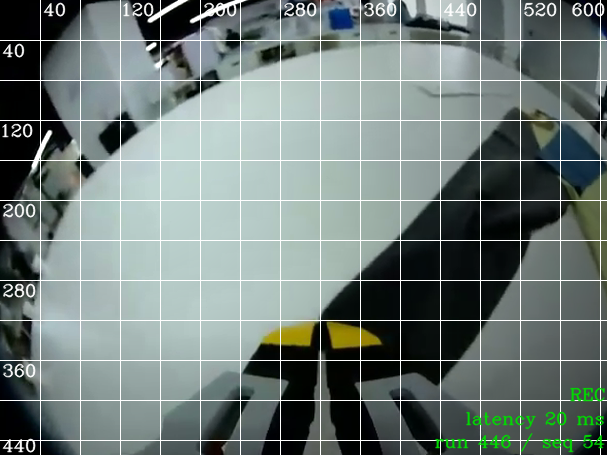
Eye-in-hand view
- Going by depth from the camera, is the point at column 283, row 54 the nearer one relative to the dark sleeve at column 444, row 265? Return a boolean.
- false
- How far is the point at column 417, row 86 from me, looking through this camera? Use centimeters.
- 29.5 centimeters
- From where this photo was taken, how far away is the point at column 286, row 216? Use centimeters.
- 18.3 centimeters
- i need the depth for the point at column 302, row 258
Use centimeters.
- 15.7 centimeters
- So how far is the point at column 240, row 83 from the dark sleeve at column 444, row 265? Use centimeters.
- 69.0 centimeters
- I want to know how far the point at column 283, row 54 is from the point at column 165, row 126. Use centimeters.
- 424.4 centimeters
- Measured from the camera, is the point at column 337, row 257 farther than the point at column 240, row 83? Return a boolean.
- false
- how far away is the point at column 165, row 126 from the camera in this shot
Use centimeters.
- 53.8 centimeters
